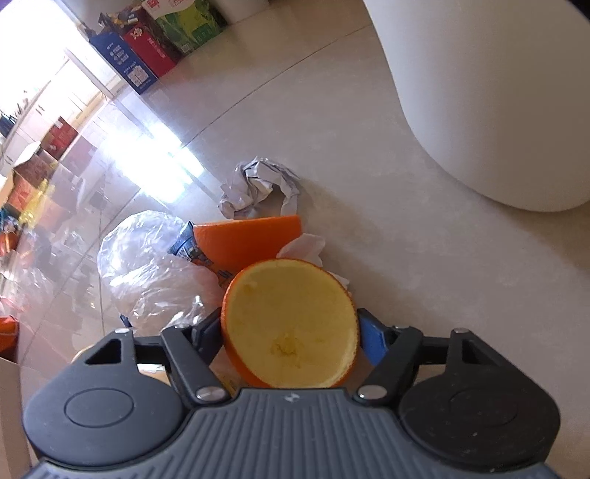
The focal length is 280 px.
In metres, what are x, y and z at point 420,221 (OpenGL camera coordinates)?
(0.079, 0.017, -0.159)

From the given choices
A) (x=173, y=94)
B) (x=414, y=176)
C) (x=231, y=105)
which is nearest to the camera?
(x=414, y=176)

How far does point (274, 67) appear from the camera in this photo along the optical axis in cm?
35.4

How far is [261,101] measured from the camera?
312mm

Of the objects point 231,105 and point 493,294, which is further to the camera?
point 231,105

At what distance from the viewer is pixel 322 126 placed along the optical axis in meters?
0.238

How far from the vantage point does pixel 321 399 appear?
2.34 inches

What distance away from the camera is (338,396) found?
0.060 meters

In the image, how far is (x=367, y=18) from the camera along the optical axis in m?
0.349

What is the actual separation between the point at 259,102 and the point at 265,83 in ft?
0.181

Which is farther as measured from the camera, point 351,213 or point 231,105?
point 231,105

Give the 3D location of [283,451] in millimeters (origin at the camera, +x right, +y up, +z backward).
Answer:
(-2, -40, -43)

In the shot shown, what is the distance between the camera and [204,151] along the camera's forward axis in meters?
0.317

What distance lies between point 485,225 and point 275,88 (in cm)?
29.8

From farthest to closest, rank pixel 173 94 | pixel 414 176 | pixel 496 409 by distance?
pixel 173 94, pixel 414 176, pixel 496 409

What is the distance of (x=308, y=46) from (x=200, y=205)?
31.9 cm

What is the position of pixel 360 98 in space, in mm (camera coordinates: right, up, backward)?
(65, 149, -237)

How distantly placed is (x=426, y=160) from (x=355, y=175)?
5.5cm

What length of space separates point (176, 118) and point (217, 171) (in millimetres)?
262

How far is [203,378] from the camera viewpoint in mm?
68

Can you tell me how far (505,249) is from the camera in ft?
0.418

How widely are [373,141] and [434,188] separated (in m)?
0.068

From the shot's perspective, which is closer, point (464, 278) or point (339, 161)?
point (464, 278)
